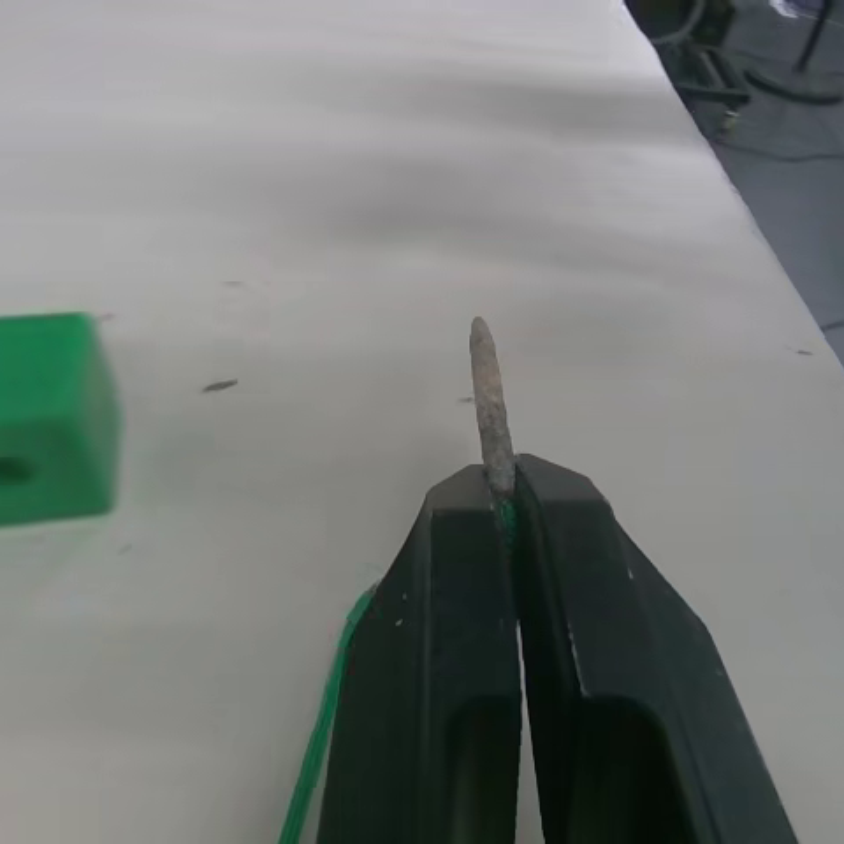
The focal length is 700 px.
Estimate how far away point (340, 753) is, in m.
0.06
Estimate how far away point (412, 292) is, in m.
0.20
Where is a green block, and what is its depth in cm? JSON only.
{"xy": [7, 414], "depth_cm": 11.4}
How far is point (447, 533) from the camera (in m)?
0.07
